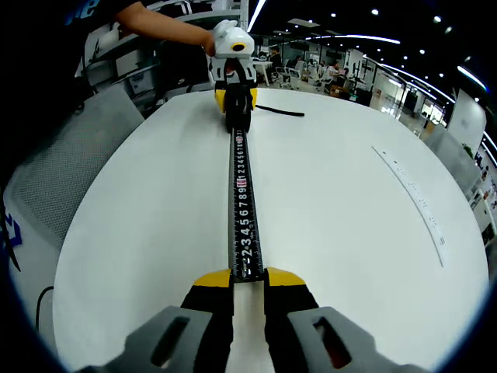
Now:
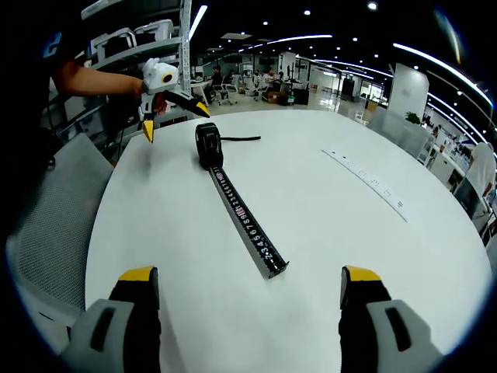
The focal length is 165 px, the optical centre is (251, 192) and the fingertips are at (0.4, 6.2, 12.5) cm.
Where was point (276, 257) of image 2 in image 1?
[255, 258]
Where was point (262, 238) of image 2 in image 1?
[251, 225]
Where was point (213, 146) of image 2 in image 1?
[238, 104]
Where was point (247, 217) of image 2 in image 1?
[245, 192]
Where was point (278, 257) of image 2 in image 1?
[258, 258]
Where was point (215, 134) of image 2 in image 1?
[245, 93]
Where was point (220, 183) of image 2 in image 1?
[236, 146]
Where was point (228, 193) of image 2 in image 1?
[239, 158]
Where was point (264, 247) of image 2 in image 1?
[247, 238]
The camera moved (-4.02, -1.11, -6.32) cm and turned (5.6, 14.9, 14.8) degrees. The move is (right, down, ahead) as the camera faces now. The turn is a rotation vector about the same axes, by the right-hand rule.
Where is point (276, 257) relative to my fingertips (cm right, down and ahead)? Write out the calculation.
Same point in image 1: (255, 258)
Lens distortion: small
Without the rotation = (255, 258) rotated by (-5.6, -14.9, -14.8) degrees = (231, 281)
Parallax in x = 231 − 276 = -45 px
Pixels from centre = 231 − 251 = -20 px
Depth = (focal length × move right − pixels from centre × move ahead) ÷ parallax = (165 × (-4.02) − (-20) × (-6.32)) ÷ (-45) = (-663.3 − 126.4) ÷ (-45) = -789.7 ÷ (-45) = 17.5 cm
Right of the camera ≈ 2.8 cm
Down from the camera ≈ 7.4 cm
From the fingertips = (right, down, depth) − fingertips = (2.8, 7.4, 17.5) − (0.4, 6.2, 12.5) = (2.4, 1.2, 5.0) cm
Between the fingers? no
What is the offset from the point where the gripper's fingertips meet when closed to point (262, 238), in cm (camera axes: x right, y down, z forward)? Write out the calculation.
Same point in image 1: (251, 225)
Lens distortion: small
Without the rotation = (251, 225) rotated by (-5.6, -14.9, -14.8) degrees = (218, 248)
Parallax in x = 218 − 262 = -44 px
Pixels from centre = 218 − 251 = -33 px
Depth = (focal length × move right − pixels from centre × move ahead) ÷ parallax = (165 × (-4.02) − (-33) × (-6.32)) ÷ (-44) = (-663.3 − 208.56) ÷ (-44) = -871.86 ÷ (-44) = 19.8 cm
Right of the camera ≈ 1.4 cm
Down from the camera ≈ 5.7 cm
From the fingertips = (right, down, depth) − fingertips = (1.4, 5.7, 19.8) − (0.4, 6.2, 12.5) = (1.0, -0.5, 7.3) cm
Between the fingers? no
